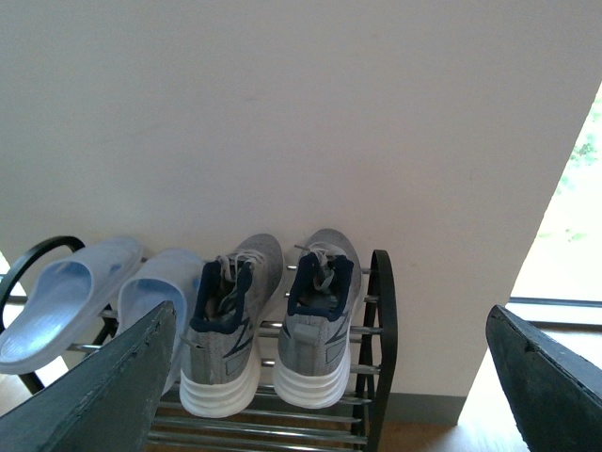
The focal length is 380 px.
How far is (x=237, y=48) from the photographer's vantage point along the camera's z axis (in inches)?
18.43

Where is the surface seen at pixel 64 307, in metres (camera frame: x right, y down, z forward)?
(-0.306, 0.099, 0.480)

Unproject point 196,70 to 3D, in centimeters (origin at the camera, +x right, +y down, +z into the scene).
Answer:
(-13.7, -20.9, 48.5)

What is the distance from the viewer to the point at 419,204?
56.0cm

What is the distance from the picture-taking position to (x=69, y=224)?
615 mm

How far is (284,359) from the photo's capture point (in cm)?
39.5

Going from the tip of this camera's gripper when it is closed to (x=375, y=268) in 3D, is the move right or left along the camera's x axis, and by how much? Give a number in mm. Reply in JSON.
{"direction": "right", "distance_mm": 93}

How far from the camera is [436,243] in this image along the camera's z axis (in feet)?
1.931

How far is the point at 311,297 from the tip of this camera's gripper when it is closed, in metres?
0.306

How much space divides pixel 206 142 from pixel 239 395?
1.110ft

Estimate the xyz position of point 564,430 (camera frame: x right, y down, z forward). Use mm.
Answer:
(52, 39, 73)

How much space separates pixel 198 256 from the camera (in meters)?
0.632

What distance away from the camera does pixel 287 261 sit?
629 millimetres

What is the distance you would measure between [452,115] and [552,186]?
183mm

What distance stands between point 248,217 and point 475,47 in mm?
383

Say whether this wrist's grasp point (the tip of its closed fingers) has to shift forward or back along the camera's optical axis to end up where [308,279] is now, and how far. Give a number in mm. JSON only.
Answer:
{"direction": "forward", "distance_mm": 312}

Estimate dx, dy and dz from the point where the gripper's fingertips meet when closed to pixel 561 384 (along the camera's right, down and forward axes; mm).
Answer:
(43, 8, -28)

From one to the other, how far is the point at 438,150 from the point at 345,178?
0.133 metres

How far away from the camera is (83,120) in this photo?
528 mm

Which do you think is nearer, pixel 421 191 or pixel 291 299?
pixel 291 299

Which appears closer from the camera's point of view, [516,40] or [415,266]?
[516,40]

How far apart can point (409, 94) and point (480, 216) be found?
214 mm

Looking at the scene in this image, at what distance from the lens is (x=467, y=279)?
24.34 inches

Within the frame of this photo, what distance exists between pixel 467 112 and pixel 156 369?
51.4 cm
